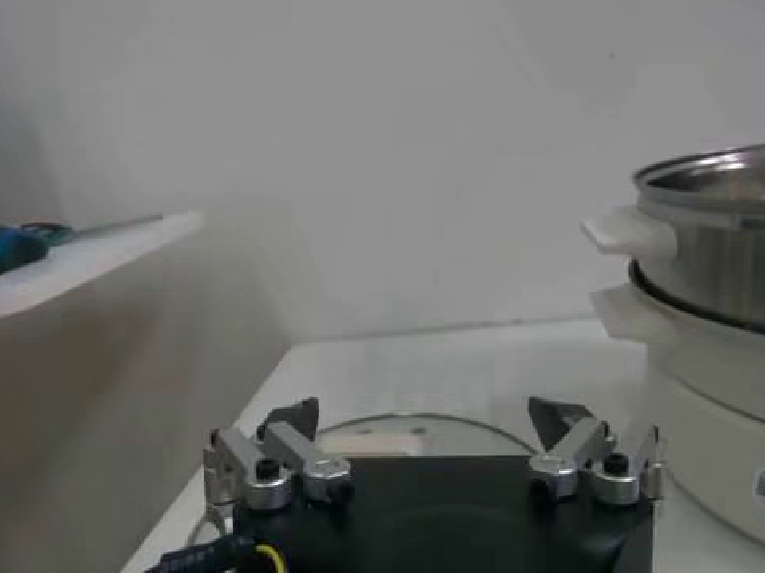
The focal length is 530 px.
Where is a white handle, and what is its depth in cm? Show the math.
Pixel: (628, 233)
Endpoints: (585, 233), (674, 233)
Size in pixels = 674 - 585 = 89 px
True size ≈ 5.6 cm
Depth = focal length * true size / size in pixels = 530 * 5.6 / 89 = 33.3 cm
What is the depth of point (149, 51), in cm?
66.1
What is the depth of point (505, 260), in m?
0.693
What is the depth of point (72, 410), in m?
0.822
